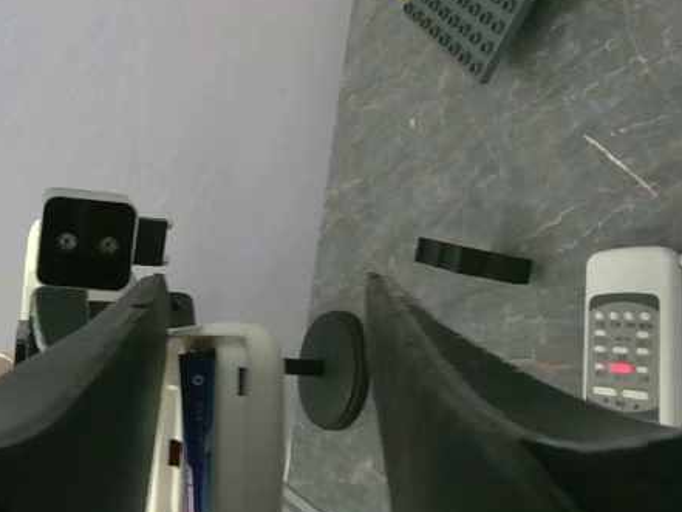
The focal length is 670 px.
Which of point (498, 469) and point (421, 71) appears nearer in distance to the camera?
point (498, 469)

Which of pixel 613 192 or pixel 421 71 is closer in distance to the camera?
pixel 613 192

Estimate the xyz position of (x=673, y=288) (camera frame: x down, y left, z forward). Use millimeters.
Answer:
(17, -176, 378)

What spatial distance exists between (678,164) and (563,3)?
0.525 feet

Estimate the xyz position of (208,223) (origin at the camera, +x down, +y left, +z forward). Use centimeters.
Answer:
(-3.7, 14.9, 73.2)

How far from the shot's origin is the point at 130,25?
2.237ft

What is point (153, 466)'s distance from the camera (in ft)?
0.435

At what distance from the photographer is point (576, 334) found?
44.0 centimetres

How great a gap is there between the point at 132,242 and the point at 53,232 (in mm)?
35

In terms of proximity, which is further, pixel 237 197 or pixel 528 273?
pixel 237 197

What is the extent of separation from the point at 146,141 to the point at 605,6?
456 mm

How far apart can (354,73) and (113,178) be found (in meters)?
0.285

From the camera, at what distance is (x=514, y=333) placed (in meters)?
0.485

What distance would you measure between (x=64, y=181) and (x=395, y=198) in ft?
1.091

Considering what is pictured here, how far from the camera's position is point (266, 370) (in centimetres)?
12.3

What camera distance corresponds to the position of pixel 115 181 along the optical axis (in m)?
0.679

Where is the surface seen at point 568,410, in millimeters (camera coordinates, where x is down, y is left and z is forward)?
(17, -25, 79)

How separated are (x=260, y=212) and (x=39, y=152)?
0.818ft

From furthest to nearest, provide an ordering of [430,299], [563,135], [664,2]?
[430,299] > [563,135] > [664,2]

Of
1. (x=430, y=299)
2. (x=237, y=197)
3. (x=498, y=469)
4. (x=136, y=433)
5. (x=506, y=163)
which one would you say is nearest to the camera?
(x=498, y=469)

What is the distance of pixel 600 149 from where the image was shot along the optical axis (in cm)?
44.4

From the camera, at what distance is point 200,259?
0.729m

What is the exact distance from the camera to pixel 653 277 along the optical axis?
38.3 cm
